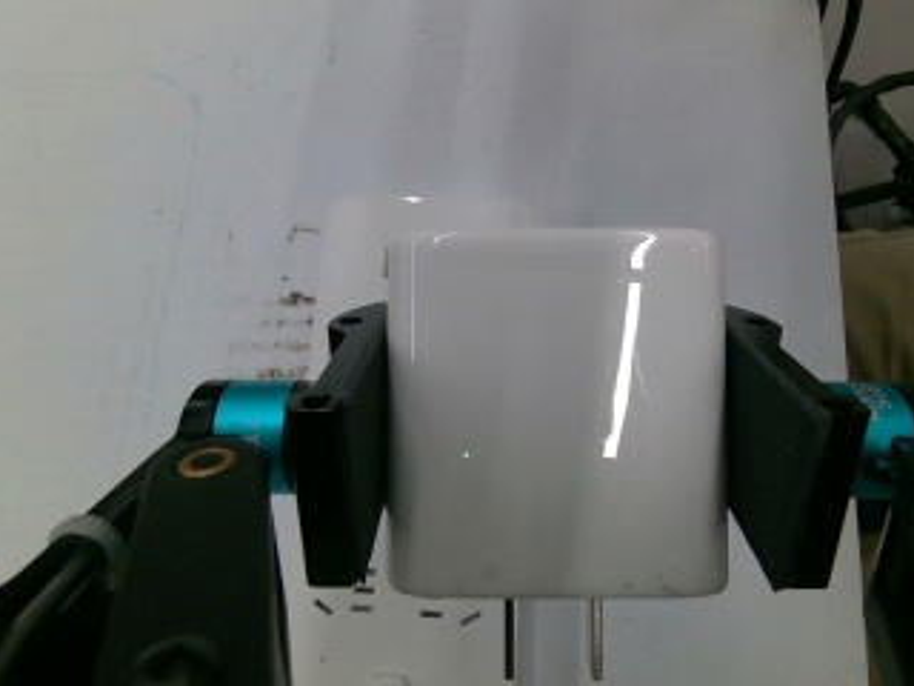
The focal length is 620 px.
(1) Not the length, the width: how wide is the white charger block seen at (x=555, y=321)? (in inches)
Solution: 1.6 in
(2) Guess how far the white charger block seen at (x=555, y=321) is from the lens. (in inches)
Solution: 2.9 in
